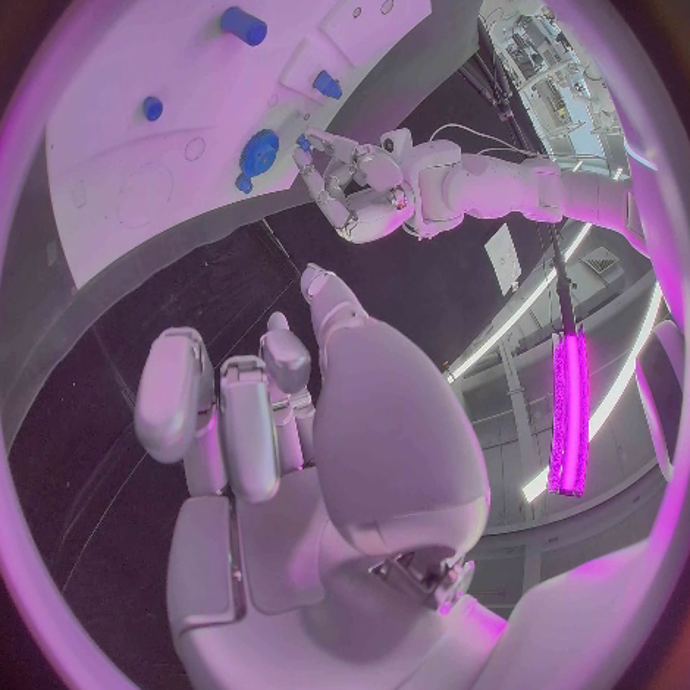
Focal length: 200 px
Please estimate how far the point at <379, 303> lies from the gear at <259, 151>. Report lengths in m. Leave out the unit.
0.910
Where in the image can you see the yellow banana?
No yellow banana in this image
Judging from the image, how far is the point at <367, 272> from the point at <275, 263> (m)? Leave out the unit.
0.471
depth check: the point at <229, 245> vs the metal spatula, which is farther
Not in the image
